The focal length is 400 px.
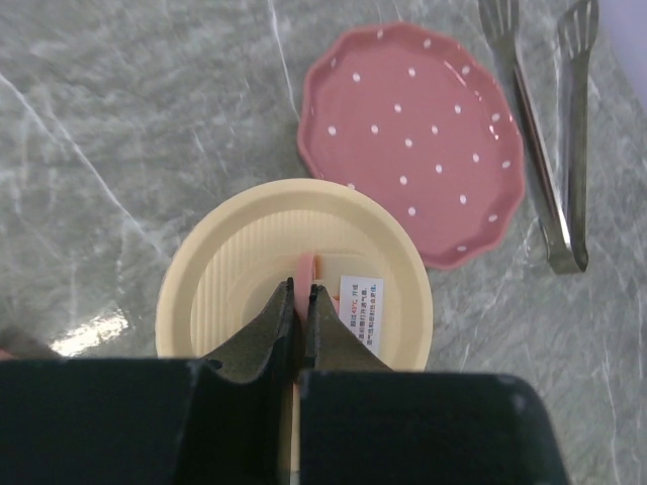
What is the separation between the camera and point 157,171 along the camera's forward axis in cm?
25.3

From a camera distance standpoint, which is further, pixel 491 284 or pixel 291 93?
pixel 491 284

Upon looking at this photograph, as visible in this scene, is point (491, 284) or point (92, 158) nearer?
point (92, 158)

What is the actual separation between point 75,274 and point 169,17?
18.4cm

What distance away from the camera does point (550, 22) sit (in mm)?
407

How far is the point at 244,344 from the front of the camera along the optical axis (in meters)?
0.088

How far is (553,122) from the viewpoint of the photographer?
15.06 inches

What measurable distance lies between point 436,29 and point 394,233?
0.270m

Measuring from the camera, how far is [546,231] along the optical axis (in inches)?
14.01

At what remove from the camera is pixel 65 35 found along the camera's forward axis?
247 mm

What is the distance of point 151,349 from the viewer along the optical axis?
235 millimetres

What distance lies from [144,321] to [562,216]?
0.336 m

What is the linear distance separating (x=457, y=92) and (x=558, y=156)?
0.127 metres

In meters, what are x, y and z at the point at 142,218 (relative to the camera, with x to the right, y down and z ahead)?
(-0.112, -0.016, 0.245)

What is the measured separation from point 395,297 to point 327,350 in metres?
0.097

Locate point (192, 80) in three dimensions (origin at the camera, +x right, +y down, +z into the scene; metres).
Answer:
(-0.089, -0.113, 0.270)

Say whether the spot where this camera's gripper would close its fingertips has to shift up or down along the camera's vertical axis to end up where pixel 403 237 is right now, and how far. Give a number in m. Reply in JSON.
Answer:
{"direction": "up", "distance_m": 0.021}

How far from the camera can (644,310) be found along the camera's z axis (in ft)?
1.253

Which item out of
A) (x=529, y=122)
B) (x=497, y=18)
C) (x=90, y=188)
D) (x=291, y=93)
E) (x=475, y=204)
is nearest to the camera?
(x=90, y=188)

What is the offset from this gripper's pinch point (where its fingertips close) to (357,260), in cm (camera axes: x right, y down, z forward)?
(2.1, -1.1, 1.9)

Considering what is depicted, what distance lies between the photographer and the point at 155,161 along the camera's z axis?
9.99 inches

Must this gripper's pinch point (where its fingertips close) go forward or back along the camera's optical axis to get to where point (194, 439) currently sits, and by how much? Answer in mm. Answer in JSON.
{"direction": "back", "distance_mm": 111}

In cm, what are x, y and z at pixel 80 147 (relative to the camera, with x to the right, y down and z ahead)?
(-14.8, -6.0, 24.0)

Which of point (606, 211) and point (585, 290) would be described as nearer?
point (585, 290)

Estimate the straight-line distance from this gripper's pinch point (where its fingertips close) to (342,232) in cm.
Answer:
3.5

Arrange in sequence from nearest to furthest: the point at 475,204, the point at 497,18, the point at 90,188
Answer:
the point at 90,188, the point at 475,204, the point at 497,18

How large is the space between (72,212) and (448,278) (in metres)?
0.265
